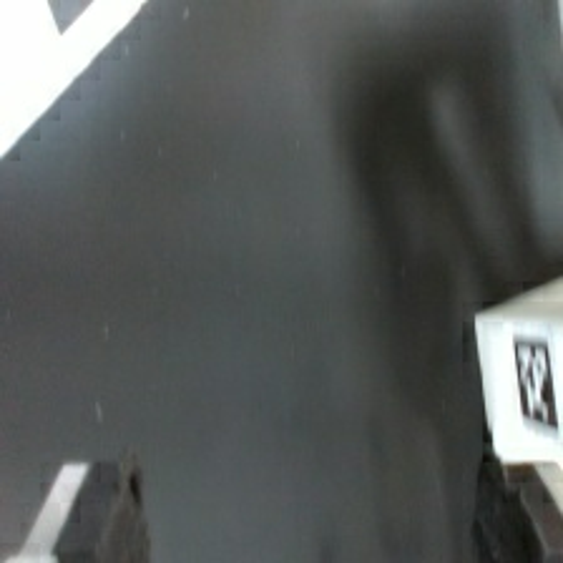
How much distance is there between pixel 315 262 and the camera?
190 millimetres

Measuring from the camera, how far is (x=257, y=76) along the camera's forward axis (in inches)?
7.42

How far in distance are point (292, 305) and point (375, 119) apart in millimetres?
66

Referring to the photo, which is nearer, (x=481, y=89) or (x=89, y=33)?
(x=89, y=33)

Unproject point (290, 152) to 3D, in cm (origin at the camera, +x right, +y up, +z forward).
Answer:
(0.2, 3.4, 19.0)

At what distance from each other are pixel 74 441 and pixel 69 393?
0.01 metres

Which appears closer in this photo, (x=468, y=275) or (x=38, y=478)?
(x=38, y=478)

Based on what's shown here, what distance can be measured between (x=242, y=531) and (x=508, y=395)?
5.03 inches

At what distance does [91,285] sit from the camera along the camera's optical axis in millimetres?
177

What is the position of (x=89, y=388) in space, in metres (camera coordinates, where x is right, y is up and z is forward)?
(-0.087, -0.028, 0.176)

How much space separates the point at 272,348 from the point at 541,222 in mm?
143

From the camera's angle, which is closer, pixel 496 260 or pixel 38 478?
pixel 38 478

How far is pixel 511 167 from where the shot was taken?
0.667ft

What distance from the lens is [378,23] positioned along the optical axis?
196 millimetres

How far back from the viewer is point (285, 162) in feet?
0.62

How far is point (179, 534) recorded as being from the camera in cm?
17.8

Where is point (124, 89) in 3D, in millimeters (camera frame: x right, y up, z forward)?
(-73, 48, 181)

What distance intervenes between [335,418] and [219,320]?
0.199 ft

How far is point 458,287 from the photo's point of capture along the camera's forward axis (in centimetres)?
19.8

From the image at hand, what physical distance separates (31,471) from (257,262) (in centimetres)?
11.0

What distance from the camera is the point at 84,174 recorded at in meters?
0.18
